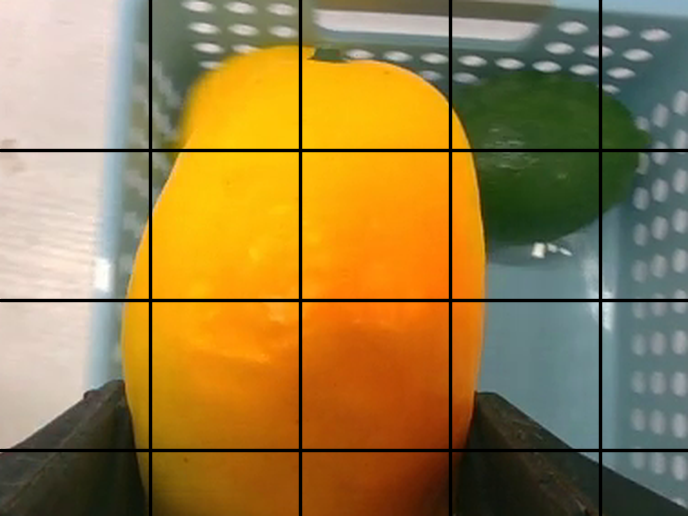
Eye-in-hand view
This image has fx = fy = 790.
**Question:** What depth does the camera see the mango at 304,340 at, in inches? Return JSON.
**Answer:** {"value_in": 4.1}

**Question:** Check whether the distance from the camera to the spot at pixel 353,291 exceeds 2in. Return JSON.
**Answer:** {"value": true}

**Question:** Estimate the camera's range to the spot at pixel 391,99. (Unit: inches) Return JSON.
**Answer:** {"value_in": 4.7}

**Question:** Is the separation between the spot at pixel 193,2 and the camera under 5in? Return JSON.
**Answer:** {"value": false}

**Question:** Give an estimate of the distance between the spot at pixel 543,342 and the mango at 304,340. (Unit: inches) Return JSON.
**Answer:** {"value_in": 9.9}

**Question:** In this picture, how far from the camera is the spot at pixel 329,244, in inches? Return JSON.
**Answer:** {"value_in": 4.1}

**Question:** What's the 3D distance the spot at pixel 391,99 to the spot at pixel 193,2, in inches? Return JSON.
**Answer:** {"value_in": 7.1}

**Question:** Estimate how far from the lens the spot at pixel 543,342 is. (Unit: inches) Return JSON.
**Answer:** {"value_in": 13.3}

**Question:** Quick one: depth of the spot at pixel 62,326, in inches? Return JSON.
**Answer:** {"value_in": 13.0}

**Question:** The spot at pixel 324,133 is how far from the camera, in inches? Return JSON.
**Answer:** {"value_in": 4.4}

